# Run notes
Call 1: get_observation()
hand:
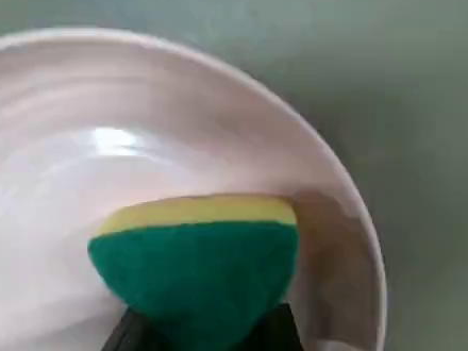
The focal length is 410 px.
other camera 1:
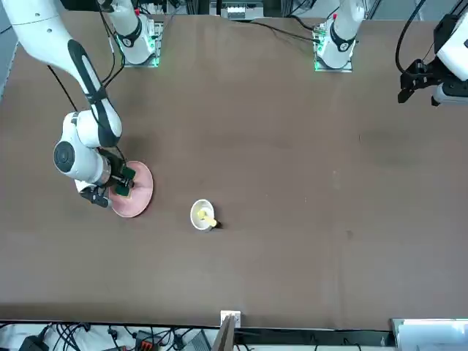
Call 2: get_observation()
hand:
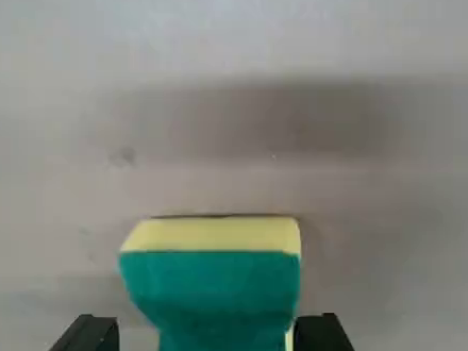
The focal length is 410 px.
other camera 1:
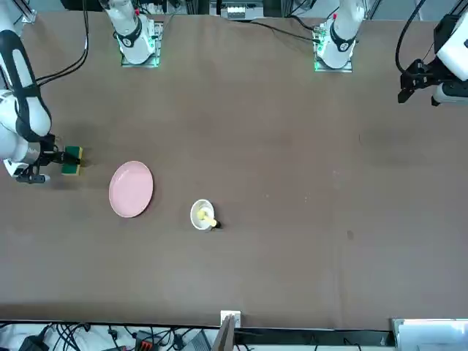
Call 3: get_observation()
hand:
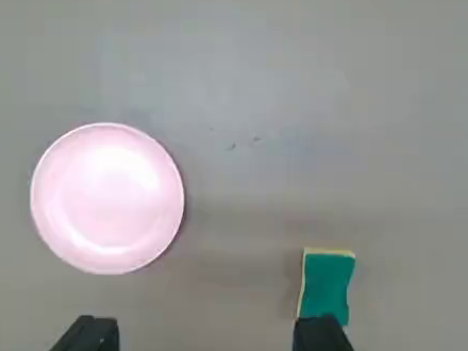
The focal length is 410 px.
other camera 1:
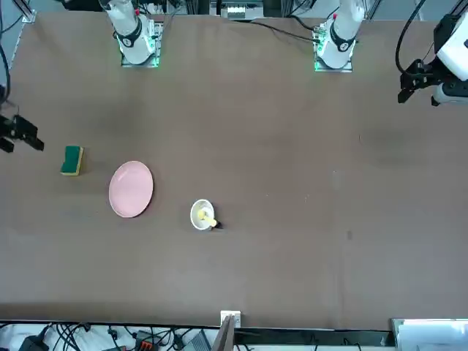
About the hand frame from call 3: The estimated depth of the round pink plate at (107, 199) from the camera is twenty-two inches.
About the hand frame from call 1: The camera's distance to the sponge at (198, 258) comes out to five inches.
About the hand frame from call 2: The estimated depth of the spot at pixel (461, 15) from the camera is six inches.
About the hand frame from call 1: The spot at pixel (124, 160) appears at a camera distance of six inches.
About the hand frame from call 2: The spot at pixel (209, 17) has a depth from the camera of six inches.
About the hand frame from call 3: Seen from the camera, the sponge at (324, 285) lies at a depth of twenty-two inches.
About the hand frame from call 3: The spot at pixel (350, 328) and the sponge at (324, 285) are three inches apart.
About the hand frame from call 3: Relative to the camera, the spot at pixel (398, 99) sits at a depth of twenty-two inches.
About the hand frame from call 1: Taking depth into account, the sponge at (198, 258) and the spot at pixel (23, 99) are three inches apart.
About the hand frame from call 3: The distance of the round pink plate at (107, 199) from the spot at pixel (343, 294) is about thirteen inches.
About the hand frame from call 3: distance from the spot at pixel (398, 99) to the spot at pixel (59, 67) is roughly eighteen inches
